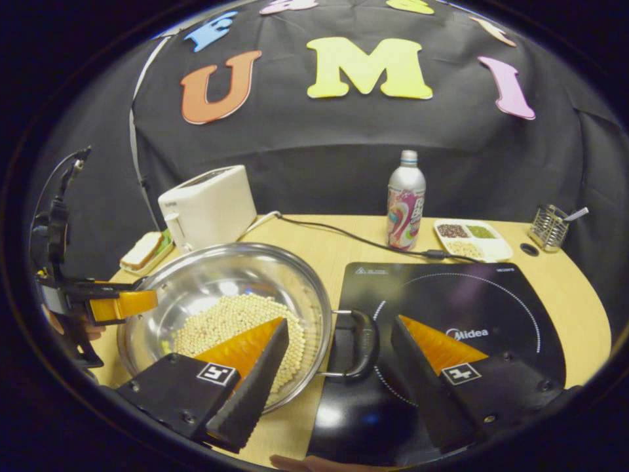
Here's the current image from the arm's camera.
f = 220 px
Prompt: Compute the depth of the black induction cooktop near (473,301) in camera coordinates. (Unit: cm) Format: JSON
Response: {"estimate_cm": 18.2}

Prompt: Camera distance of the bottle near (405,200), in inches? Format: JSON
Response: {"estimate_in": 12.7}

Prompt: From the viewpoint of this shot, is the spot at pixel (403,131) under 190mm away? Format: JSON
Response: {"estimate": false}

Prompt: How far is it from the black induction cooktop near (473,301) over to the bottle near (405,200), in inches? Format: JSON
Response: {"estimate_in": 8.3}

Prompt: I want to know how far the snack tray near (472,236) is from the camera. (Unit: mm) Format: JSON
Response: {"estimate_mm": 353}

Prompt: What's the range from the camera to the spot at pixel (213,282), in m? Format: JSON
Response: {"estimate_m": 0.271}

